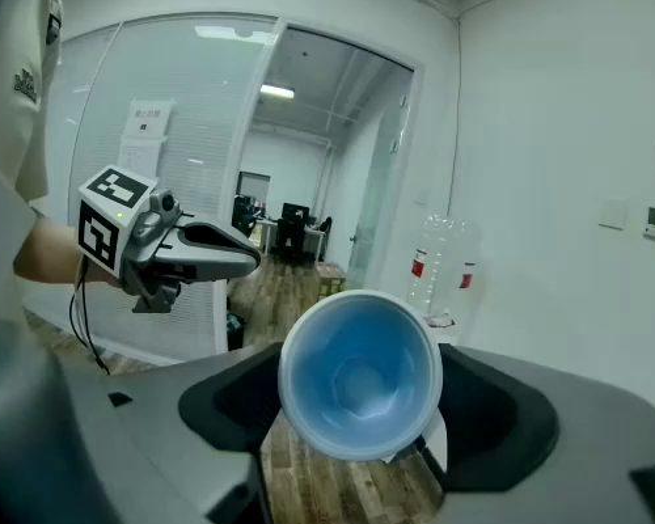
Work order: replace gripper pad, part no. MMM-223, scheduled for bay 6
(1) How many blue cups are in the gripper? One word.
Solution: One
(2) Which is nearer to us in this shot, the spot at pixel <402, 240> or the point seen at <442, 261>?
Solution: point seen at <442, 261>
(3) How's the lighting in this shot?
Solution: Bright, even indoor light
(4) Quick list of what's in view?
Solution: A blue cup held in the gripper, clear bottles with red labels, a handheld device with black-and-white markers, a person's arm, a glass partition, and an office with a desk and chair through the doorway.
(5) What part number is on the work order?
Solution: The part number is MMM-223.
